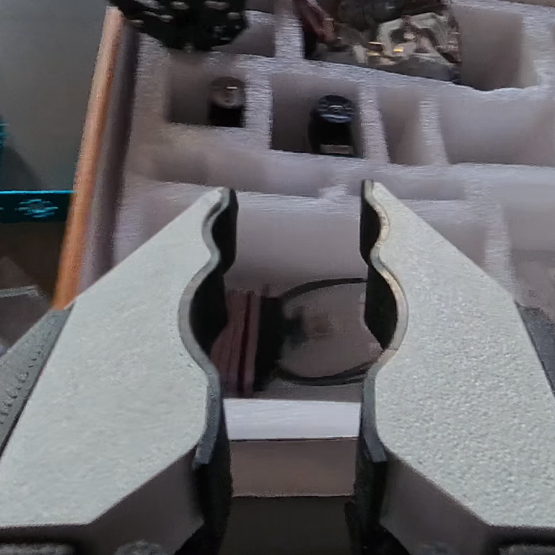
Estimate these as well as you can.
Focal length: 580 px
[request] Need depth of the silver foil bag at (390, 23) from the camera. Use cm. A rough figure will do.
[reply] Roughly 32 cm
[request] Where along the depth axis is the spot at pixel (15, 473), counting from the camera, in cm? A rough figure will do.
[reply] Roughly 7 cm
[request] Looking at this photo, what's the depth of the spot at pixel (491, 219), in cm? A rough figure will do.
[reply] Roughly 27 cm
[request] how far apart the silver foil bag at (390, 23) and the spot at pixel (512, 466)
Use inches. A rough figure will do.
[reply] Roughly 12 in
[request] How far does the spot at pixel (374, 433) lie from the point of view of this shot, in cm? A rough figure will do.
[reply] Roughly 7 cm
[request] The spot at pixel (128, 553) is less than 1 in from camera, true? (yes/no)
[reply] No
